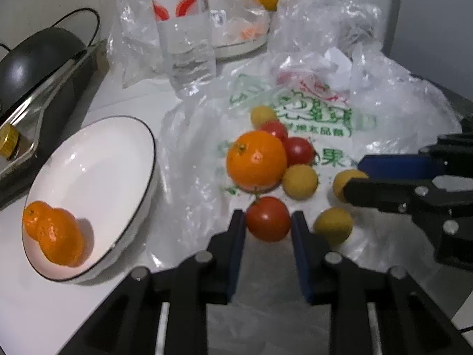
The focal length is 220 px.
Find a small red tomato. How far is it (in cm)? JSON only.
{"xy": [267, 218], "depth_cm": 11.3}
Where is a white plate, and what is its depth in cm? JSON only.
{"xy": [99, 175], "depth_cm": 16.9}
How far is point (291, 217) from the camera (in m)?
0.117
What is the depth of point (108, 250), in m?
0.096
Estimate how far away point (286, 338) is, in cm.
9.4
